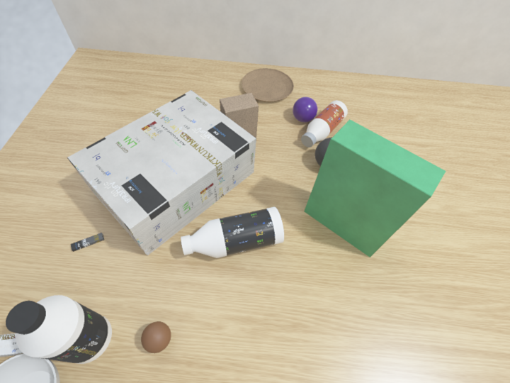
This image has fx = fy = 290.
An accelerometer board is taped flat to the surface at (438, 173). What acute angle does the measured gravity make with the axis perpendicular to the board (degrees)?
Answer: 0
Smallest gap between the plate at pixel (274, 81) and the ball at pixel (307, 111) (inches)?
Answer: 1.8
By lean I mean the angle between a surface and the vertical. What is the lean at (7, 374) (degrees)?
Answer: 26
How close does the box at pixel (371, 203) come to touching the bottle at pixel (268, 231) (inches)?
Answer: 2.5
